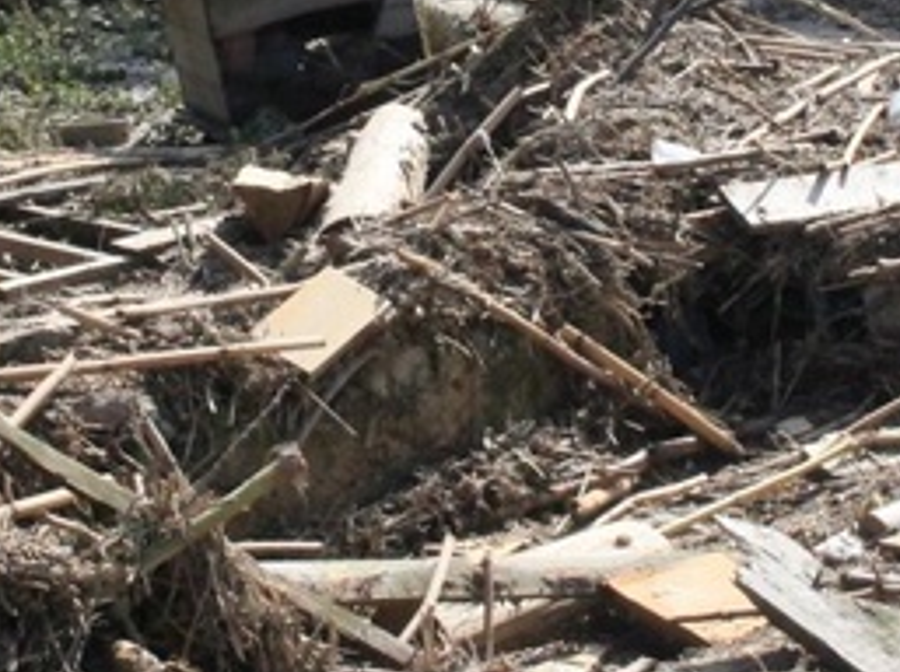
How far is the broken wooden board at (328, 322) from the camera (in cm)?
582.8
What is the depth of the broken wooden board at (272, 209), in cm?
666.8
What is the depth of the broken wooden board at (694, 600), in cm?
514.1
